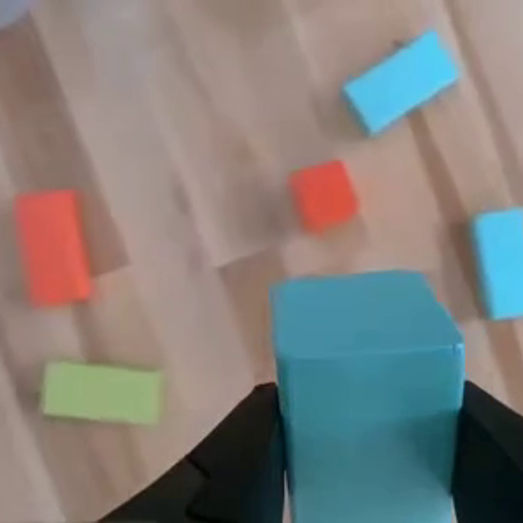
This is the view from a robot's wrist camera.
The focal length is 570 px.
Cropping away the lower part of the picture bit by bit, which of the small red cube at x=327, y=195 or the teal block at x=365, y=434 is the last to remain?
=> The small red cube
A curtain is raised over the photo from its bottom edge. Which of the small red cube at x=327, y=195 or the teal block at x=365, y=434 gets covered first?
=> The teal block
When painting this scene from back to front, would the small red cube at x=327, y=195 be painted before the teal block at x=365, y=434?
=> Yes
